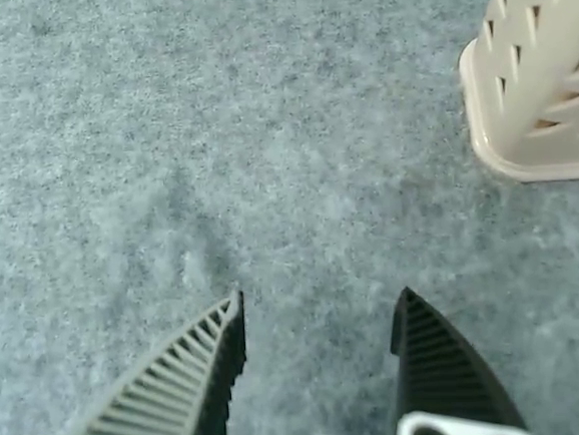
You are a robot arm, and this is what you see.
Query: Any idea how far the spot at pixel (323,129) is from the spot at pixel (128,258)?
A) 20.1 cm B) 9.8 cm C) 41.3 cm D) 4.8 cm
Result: B
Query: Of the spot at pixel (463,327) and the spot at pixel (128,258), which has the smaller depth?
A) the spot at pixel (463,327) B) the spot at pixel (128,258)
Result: A
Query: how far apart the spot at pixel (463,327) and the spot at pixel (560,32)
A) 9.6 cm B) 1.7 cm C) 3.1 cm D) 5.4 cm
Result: A
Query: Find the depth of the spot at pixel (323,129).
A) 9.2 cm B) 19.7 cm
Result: B
